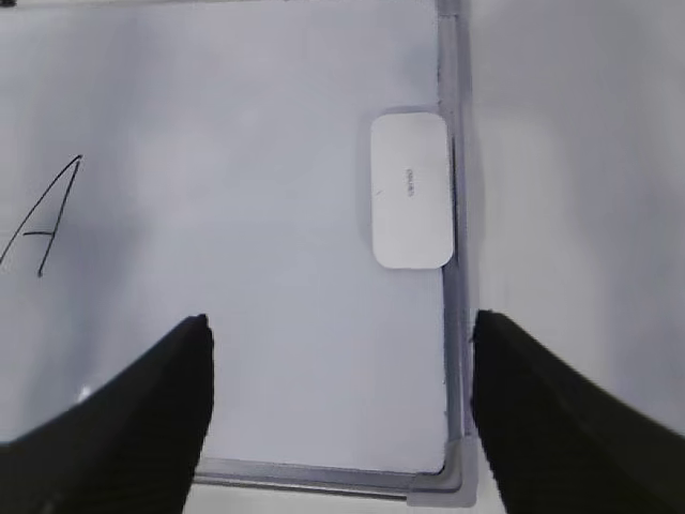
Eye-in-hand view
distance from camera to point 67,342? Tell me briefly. About 17.2 in from the camera.
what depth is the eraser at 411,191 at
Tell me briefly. I'd say 16.1 in.
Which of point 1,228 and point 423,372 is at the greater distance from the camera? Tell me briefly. Point 1,228 lies farther out.
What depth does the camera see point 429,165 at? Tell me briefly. It's 16.2 in away.
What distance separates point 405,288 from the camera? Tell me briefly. Maybe 16.5 in.
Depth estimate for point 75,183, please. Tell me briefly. That's 18.8 in.
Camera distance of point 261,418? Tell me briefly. 15.9 in, roughly.
